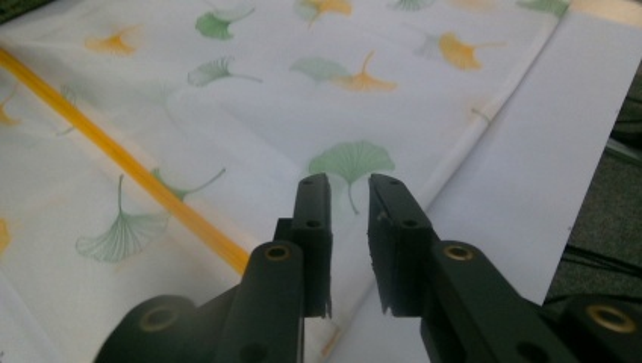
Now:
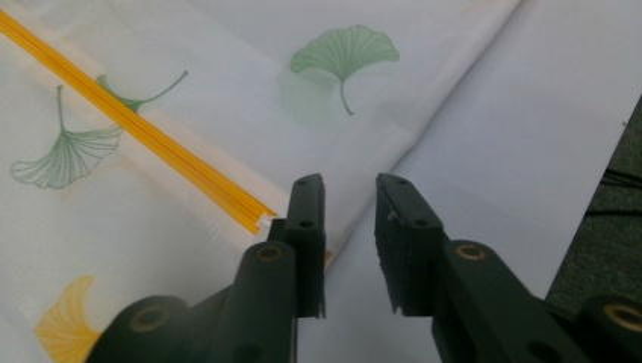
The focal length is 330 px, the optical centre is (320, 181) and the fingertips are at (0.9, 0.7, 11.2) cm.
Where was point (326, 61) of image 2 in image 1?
[337, 167]
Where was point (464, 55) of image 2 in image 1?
[445, 168]
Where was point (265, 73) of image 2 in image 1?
[288, 174]
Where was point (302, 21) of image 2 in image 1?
[318, 134]
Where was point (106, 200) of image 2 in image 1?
[153, 275]
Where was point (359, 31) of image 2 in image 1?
[363, 145]
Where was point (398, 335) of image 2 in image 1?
out of view
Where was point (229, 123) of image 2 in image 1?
[257, 213]
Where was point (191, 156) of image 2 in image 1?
[226, 240]
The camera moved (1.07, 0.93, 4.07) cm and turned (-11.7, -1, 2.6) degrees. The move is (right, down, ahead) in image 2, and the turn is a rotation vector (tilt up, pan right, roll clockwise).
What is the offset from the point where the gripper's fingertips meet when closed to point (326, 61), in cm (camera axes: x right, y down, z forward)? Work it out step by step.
Same point in image 1: (337, 167)
Lens distortion: small
Without the rotation = (337, 167) rotated by (11.7, 1, -2.6) degrees = (341, 97)
Parallax in y = 97 - 61 = 36 px
Pixels from centre = 97 - 181 = -84 px
Depth = (focal length * move down - pixels from centre * move ahead) / parallax = (330 * 0.93 - (-84) * 4.07) / 36 = (306.9 - (-341.88)) / 36 = 648.78 / 36 = 18.0 cm
Right of the camera = (x - centre x) * depth / focal length = (326 - 320) * 18.0 / 330 = 0.3 cm
Down from the camera = (y - centre y) * depth / focal length = (61 - 181) * 18.0 / 330 = -6.5 cm
Offset = (right, down, depth) - fingertips = (0.3, -6.5, 18.0) - (0.9, 0.7, 11.2) = (-0.6, -7.2, 6.8) cm
Would the fingertips close on that exact spot? no
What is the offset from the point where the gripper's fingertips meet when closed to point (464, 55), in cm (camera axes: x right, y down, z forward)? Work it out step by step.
Same point in image 1: (445, 168)
Lens distortion: small
Without the rotation = (445, 168) rotated by (11.7, 1, -2.6) degrees = (453, 93)
Parallax in y = 93 - 55 = 38 px
Pixels from centre = 93 - 181 = -88 px
Depth = (focal length * move down - pixels from centre * move ahead) / parallax = (330 * 0.93 - (-88) * 4.07) / 38 = (306.9 - (-358.16)) / 38 = 665.06 / 38 = 17.5 cm
Right of the camera = (x - centre x) * depth / focal length = (464 - 320) * 17.5 / 330 = 7.6 cm
Down from the camera = (y - centre y) * depth / focal length = (55 - 181) * 17.5 / 330 = -6.7 cm
Offset = (right, down, depth) - fingertips = (7.6, -6.7, 17.5) - (0.9, 0.7, 11.2) = (6.7, -7.4, 6.3) cm
Would the fingertips close on that exact spot? no
